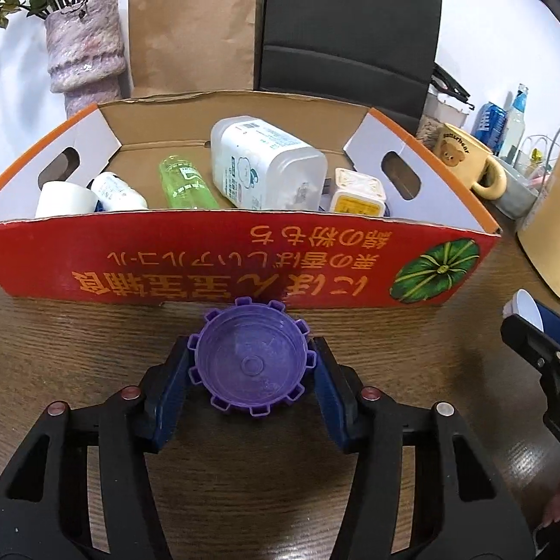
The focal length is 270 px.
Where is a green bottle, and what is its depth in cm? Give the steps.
Position in the image: (188, 181)
Endpoints: (166, 199), (202, 177)
Apparent size = sqrt((202 - 166)^2 + (199 - 177)^2) = 42 px
Physical size: about 2.9 cm
Distance = focal length * physical size / apparent size = 270 * 2.9 / 42 = 18.6 cm
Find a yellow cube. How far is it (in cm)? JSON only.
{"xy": [360, 196], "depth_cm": 16.6}
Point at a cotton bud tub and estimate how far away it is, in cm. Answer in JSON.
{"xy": [265, 164], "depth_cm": 13.6}
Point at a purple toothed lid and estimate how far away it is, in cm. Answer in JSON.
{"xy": [250, 366], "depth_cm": 10.4}
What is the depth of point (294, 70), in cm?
27.4
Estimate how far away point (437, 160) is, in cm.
15.3
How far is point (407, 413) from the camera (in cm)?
6.3
